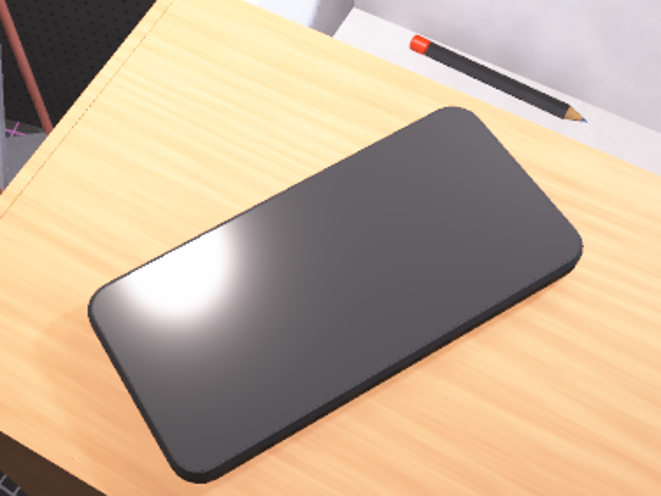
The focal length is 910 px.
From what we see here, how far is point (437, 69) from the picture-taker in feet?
1.569

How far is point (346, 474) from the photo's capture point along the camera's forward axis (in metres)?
0.251

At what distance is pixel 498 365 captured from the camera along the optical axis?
269 mm

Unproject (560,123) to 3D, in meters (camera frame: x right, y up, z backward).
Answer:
(0.112, 0.061, -0.465)

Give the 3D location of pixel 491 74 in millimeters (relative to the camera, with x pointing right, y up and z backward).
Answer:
(79, 86, -468)

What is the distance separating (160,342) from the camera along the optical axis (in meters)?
0.258

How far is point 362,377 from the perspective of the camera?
0.839ft

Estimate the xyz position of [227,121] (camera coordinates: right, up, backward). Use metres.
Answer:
(-0.035, 0.042, -0.306)

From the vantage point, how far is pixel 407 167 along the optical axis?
0.291m

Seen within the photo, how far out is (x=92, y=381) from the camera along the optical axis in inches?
10.22

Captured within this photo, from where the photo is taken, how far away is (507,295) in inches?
10.66

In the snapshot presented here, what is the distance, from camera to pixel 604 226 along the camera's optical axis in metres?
0.293
